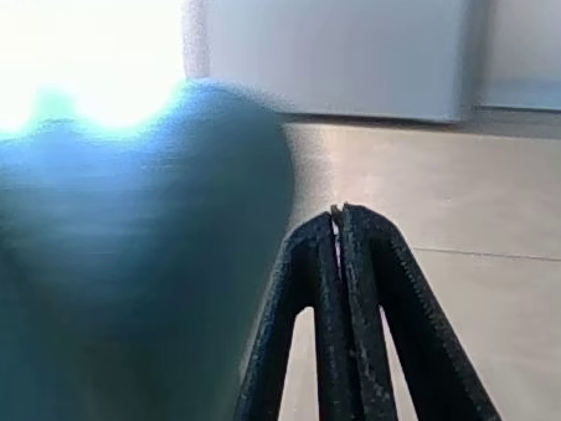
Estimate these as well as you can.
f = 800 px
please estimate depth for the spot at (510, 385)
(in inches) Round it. 45
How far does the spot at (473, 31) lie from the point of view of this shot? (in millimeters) 1765
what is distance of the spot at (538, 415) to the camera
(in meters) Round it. 1.09
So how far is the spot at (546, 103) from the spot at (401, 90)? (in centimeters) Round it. 34
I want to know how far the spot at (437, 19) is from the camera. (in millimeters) 1757
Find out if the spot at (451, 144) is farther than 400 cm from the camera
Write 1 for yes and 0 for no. 0
